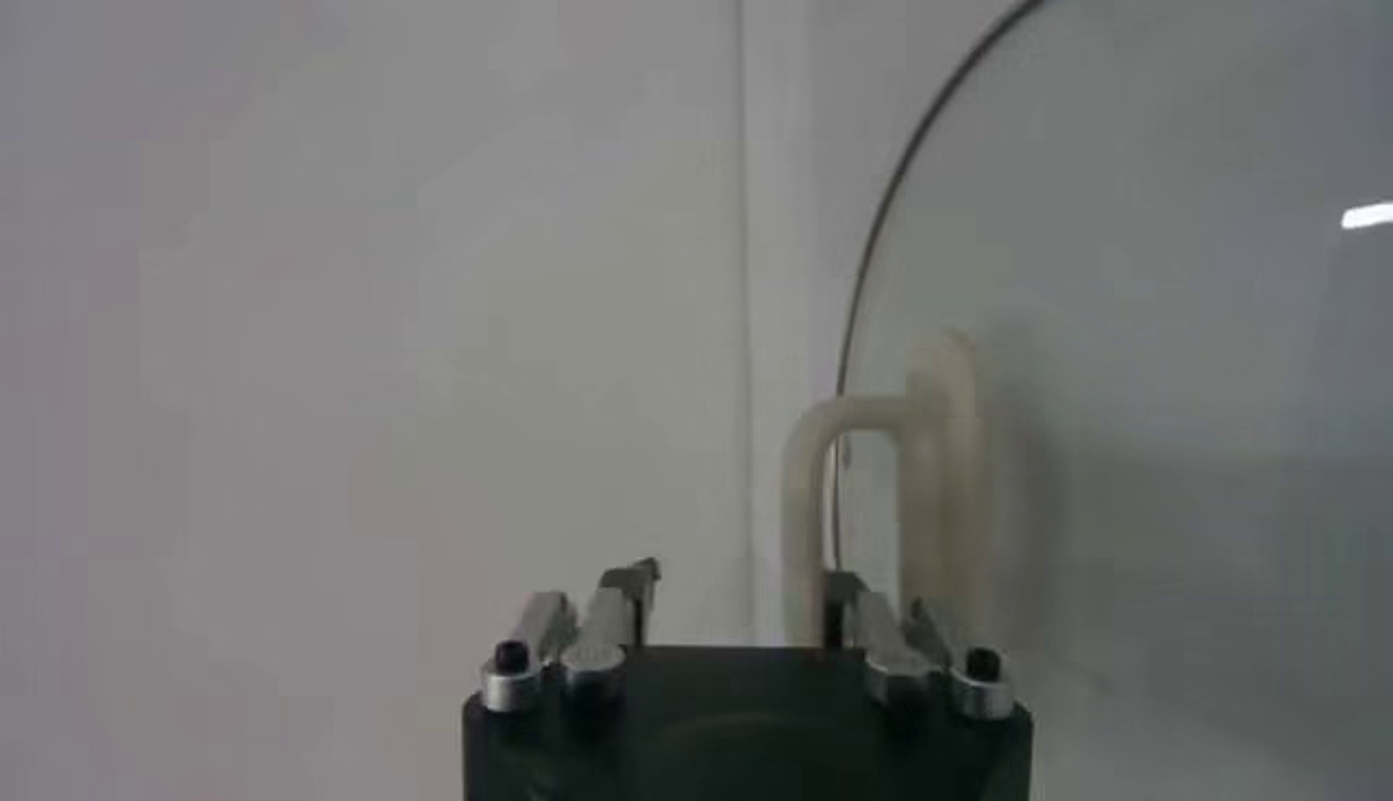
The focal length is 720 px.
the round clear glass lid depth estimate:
153 mm
